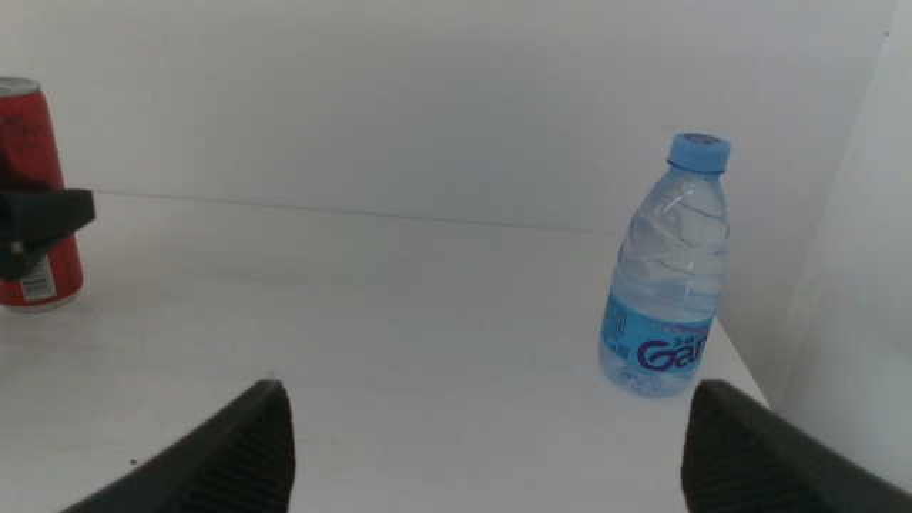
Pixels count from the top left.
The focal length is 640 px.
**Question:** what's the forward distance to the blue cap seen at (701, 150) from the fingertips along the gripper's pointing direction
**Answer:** 9.5 inches

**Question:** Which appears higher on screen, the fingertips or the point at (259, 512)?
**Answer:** The fingertips

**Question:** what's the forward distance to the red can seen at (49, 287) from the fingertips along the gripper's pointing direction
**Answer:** 12.0 inches

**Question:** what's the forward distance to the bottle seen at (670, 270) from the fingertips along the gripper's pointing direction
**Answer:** 9.8 inches

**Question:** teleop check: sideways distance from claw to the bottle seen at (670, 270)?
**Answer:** Right by 4.6 inches

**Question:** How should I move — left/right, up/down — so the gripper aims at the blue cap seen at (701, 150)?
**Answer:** Right by 4.9 inches / up by 0.3 inches

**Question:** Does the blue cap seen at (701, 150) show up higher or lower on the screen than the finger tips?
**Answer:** Higher

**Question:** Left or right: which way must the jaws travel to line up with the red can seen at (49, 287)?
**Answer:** Left

